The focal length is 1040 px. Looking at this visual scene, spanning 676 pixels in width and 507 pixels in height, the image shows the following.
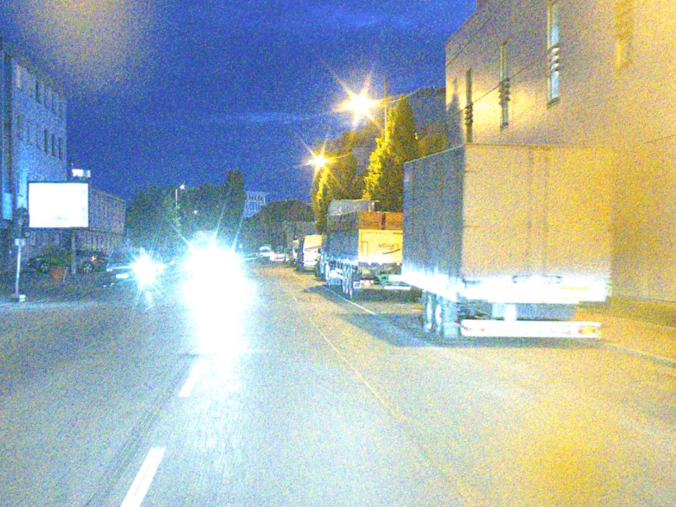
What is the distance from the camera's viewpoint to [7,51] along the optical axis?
198ft

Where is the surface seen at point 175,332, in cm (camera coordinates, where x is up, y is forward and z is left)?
(-147, 2031, 320)

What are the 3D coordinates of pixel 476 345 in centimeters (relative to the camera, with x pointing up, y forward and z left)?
(-147, 1751, -232)

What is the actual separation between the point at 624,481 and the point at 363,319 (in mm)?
16727

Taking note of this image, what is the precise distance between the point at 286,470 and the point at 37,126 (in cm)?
6569

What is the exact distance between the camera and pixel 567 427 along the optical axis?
9278mm

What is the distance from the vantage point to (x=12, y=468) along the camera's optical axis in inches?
284

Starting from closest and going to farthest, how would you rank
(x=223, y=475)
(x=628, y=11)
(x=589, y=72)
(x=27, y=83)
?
(x=223, y=475), (x=628, y=11), (x=589, y=72), (x=27, y=83)

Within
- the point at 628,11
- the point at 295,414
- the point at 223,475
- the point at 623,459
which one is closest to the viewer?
the point at 223,475

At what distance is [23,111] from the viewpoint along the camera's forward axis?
64491mm

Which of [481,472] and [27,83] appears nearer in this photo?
[481,472]

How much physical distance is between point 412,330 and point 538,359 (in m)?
5.91

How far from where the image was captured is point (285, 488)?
6714 mm

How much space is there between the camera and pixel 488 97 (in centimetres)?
4390

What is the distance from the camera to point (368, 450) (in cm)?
802

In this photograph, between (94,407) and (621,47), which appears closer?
(94,407)

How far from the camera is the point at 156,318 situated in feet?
79.2

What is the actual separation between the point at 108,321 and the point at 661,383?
47.0 feet

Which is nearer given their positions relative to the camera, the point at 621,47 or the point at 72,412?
the point at 72,412

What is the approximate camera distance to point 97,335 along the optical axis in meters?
19.8

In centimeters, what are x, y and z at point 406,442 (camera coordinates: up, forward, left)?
(-144, 830, -54)

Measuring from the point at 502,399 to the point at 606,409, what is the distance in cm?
110

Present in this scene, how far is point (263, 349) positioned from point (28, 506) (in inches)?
398
